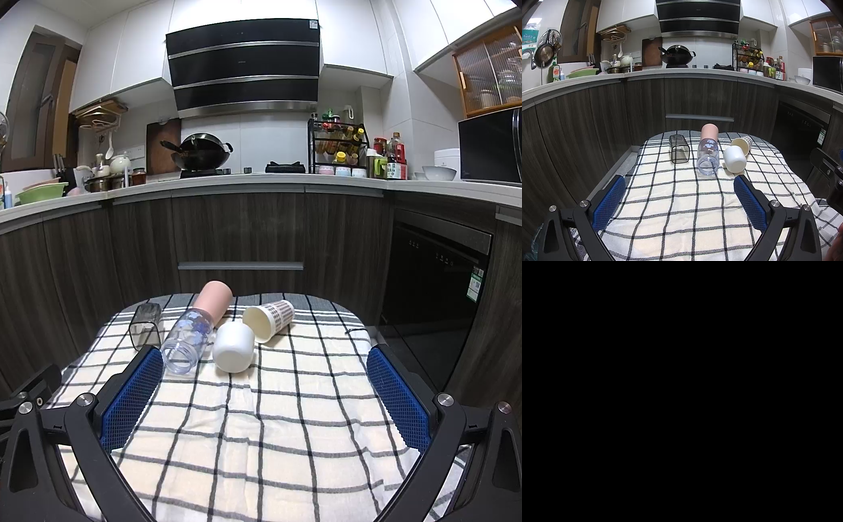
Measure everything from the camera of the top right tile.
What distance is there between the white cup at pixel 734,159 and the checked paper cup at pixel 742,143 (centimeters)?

11.0

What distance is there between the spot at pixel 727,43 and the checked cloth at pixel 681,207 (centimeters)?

168.6

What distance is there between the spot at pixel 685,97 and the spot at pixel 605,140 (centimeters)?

72.1

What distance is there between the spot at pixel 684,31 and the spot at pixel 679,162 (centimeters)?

144.3

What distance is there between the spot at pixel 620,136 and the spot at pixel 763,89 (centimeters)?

131.1

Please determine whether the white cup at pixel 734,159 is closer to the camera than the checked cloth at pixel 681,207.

No

